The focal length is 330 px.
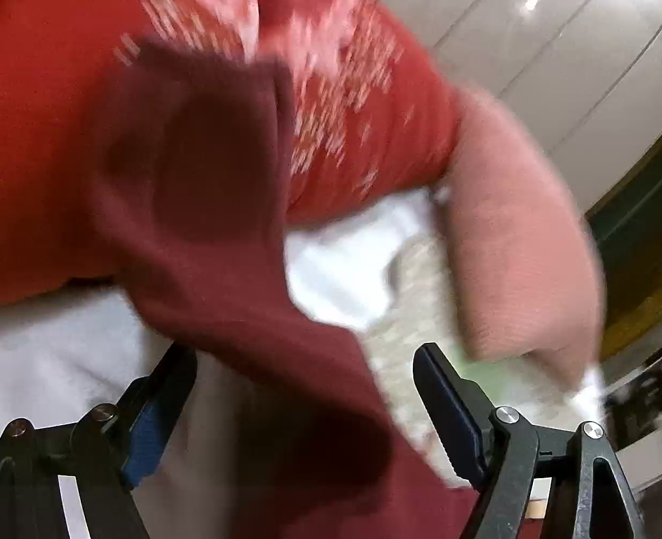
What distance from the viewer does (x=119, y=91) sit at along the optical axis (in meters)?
0.07

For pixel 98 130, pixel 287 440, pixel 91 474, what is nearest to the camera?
pixel 91 474

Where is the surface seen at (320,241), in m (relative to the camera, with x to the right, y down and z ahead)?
(-0.008, -0.021, 0.243)

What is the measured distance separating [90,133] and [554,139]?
203.8 cm

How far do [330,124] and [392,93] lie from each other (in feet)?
0.33

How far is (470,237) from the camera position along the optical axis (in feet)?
1.12

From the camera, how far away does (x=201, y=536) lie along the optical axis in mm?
88

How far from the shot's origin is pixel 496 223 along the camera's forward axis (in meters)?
0.32

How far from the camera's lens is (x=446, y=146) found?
1.262 ft

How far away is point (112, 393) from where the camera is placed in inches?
4.14

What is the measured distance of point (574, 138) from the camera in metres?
1.39

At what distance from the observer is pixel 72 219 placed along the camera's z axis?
0.08 metres

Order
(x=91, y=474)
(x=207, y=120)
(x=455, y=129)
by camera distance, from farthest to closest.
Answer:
(x=455, y=129)
(x=207, y=120)
(x=91, y=474)

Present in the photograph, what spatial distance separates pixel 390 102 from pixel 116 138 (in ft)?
0.69

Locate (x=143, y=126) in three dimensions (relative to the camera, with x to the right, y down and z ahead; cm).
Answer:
(-5.3, -4.1, 7.8)

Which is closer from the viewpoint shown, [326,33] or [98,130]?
[98,130]

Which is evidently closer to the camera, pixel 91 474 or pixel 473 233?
pixel 91 474

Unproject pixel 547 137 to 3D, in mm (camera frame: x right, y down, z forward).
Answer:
(1226, -722, 1466)

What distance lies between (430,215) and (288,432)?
0.35 meters

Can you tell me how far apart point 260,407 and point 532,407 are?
1.082 ft

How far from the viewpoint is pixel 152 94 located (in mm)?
76

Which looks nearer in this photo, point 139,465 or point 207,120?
point 139,465

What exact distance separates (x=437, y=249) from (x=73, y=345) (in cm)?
34.9
